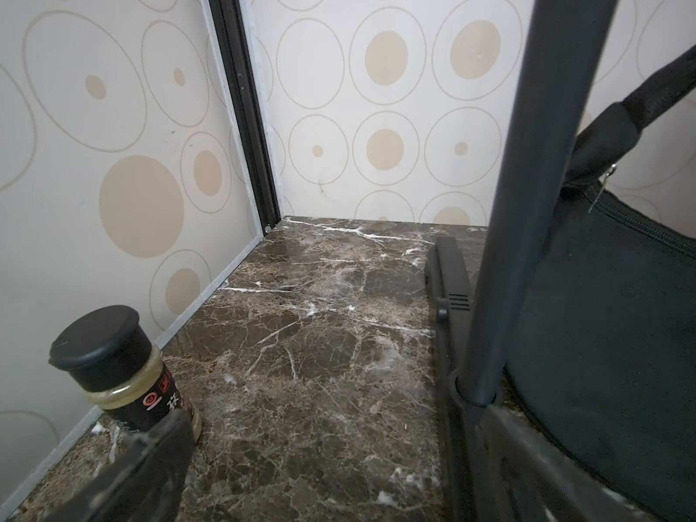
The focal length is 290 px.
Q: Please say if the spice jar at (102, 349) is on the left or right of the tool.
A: Left.
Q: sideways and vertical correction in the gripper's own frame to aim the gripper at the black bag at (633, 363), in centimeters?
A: Right: 18.0 centimeters and down: 4.5 centimeters.
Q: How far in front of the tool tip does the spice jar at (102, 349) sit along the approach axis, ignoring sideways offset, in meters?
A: Around 0.052 meters.
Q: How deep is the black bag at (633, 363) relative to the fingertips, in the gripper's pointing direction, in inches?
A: Around 2.8 inches.
